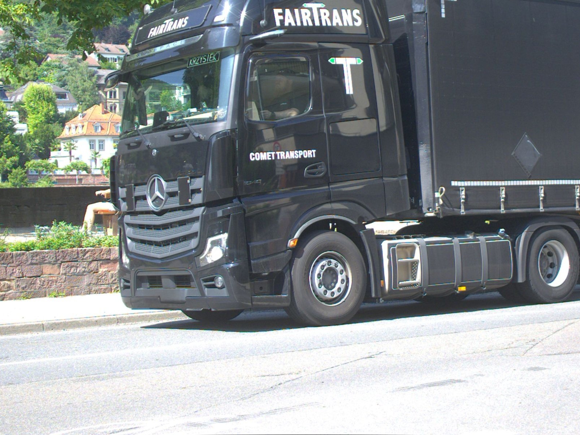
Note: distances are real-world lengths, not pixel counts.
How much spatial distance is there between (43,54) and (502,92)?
9661mm

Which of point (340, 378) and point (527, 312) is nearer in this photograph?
point (340, 378)

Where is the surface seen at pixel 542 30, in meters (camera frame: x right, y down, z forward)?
(3.15, -2.31, 15.43)

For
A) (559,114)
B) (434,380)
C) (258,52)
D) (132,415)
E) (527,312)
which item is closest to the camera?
(132,415)

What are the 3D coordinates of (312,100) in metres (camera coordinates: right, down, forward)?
(0.26, -1.31, 13.92)

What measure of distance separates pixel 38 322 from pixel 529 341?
6047 millimetres

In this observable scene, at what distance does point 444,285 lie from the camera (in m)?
14.4

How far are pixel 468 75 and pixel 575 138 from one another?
1922 mm

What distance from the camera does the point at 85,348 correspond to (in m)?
12.1

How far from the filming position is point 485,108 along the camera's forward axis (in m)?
14.9

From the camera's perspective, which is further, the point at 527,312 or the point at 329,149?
the point at 527,312

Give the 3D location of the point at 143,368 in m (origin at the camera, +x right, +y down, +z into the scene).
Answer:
(-1.22, 1.25, 10.33)

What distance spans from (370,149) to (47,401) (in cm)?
598

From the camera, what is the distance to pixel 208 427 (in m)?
7.88

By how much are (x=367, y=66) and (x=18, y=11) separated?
8810mm

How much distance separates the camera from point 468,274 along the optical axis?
14.7 meters

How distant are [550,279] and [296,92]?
12.9 ft

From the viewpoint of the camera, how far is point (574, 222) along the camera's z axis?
15918mm

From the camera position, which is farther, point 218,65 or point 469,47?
point 469,47

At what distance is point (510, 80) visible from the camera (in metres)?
15.1

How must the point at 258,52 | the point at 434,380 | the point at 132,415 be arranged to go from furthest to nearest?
the point at 258,52
the point at 434,380
the point at 132,415

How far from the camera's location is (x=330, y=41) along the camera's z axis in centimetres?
1347

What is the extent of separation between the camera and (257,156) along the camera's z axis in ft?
42.5
